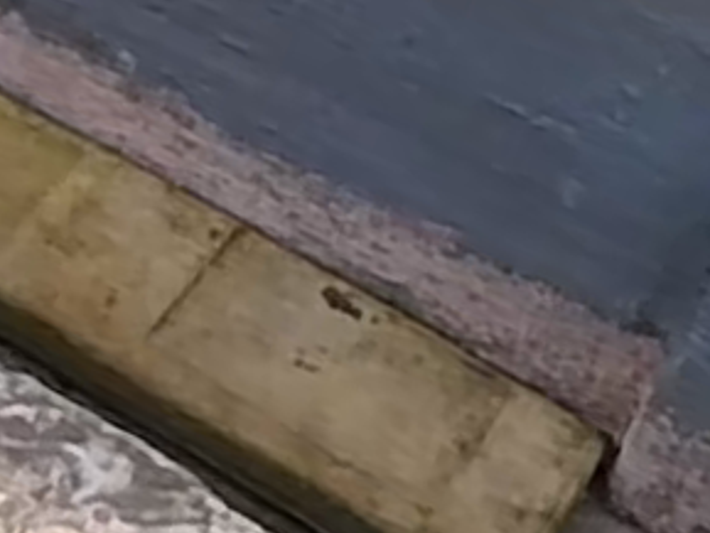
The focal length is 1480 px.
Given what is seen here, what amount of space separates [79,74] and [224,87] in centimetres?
5.4

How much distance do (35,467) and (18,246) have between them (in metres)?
0.235

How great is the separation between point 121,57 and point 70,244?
0.173 ft

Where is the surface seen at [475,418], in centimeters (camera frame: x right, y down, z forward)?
(3.0, 3.8, 37.7)

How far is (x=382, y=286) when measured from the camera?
39.9 centimetres

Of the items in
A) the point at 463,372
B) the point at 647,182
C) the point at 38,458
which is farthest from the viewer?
the point at 463,372

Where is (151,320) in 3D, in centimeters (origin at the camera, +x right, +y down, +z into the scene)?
(-5.3, 1.4, 38.7)

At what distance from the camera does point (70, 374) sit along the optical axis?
0.390m

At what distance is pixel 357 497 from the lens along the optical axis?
1.195ft

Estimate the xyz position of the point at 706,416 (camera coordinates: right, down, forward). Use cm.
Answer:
(7.9, 3.4, 33.5)

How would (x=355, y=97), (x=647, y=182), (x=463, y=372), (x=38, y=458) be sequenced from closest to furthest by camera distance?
(x=38, y=458), (x=647, y=182), (x=355, y=97), (x=463, y=372)

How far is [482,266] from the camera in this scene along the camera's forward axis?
369 mm

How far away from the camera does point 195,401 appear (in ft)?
1.234

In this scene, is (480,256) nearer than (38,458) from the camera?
No

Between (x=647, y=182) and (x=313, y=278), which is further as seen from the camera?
(x=313, y=278)

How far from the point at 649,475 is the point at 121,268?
0.146 m

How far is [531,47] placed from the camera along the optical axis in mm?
297

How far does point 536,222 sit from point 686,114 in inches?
2.58

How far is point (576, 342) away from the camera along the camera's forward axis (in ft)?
1.209

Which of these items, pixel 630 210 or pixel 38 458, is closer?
pixel 38 458

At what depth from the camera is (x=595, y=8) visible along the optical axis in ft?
0.917

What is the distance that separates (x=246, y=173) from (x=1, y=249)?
69 millimetres

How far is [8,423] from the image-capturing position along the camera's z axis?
0.172m
